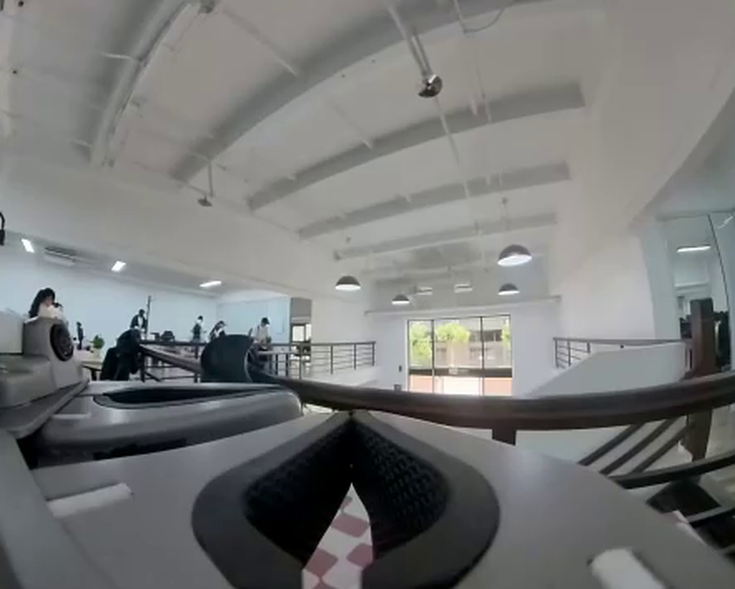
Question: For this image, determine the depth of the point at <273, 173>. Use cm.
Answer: 360.0 centimeters

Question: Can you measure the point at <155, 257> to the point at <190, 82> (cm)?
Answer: 255.8 centimeters

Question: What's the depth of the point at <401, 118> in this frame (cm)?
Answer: 274.9 centimeters

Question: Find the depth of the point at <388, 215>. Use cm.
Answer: 455.4 centimeters

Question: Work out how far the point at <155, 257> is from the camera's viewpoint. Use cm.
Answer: 307.8 centimeters

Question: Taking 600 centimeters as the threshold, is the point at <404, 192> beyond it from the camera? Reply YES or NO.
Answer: NO

